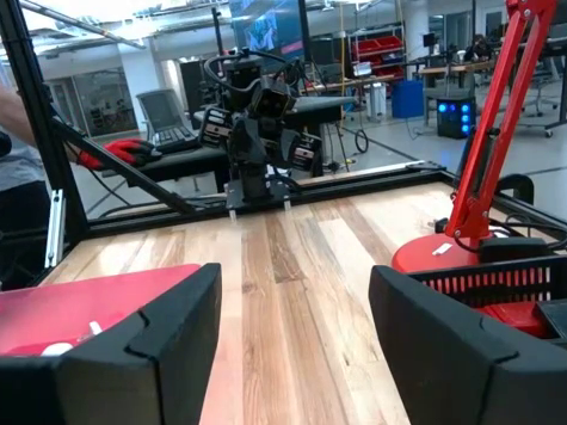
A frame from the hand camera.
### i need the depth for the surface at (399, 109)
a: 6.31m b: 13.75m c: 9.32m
a: 6.31m

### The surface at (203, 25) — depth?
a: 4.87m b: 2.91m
a: 4.87m

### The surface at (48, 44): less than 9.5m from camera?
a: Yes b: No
a: Yes

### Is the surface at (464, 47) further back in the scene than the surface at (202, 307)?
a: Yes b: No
a: Yes

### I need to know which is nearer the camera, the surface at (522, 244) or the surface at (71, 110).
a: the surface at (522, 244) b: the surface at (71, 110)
a: the surface at (522, 244)

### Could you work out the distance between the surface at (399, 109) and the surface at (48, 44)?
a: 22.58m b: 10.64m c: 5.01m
c: 5.01m

